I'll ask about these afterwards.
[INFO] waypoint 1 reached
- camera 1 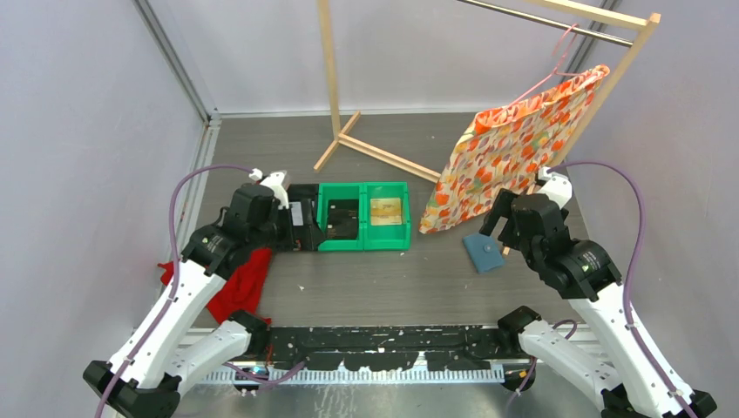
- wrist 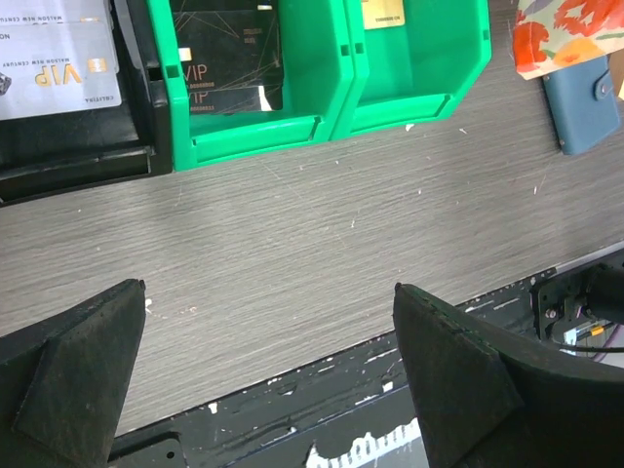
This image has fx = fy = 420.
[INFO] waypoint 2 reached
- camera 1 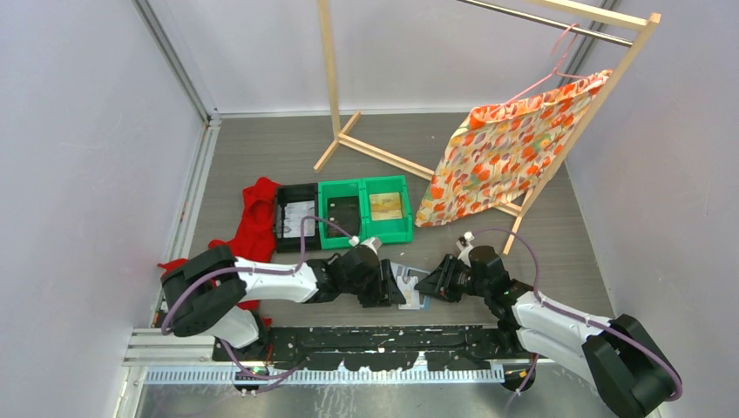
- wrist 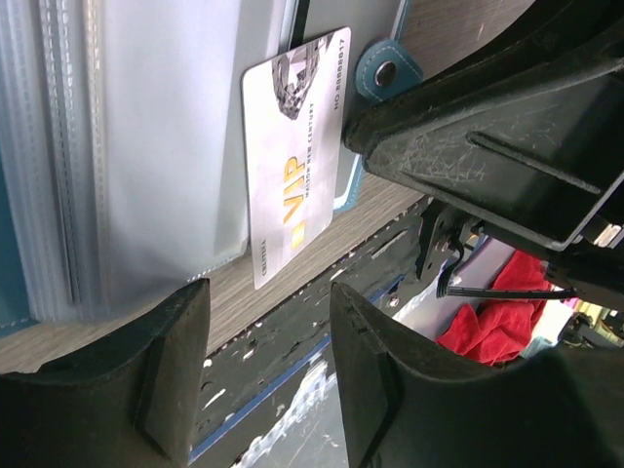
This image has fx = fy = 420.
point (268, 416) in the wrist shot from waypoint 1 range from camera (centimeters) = 37.2
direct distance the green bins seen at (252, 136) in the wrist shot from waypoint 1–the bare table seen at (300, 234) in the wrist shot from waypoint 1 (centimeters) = 10.4
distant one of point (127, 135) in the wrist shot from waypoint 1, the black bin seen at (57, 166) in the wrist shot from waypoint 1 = point (127, 135) in the wrist shot from waypoint 1
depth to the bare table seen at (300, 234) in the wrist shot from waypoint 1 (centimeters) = 36.3
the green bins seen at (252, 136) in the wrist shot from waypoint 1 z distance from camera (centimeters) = 29.0
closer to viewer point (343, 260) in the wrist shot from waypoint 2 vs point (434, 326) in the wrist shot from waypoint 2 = point (343, 260) in the wrist shot from waypoint 2
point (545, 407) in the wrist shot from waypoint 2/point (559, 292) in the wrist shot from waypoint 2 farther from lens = point (559, 292) in the wrist shot from waypoint 2
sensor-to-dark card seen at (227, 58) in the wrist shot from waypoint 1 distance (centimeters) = 30.3
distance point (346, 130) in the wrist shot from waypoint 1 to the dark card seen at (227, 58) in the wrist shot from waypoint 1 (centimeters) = 10.2
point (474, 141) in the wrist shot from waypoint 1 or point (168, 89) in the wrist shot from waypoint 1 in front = point (168, 89) in the wrist shot from waypoint 1
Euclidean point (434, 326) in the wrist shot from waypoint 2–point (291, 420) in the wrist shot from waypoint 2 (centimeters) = 23.3
